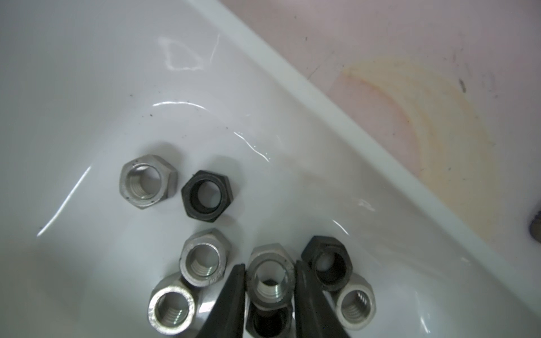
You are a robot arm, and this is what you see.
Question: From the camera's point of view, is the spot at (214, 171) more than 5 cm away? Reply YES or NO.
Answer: YES.

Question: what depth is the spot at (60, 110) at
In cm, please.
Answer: Maybe 10.1 cm.

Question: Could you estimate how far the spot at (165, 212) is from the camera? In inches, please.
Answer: 4.2 in.

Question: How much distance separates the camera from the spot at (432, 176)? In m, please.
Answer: The spot at (432, 176) sits about 0.123 m away.

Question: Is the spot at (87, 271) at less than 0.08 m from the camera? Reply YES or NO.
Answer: NO.

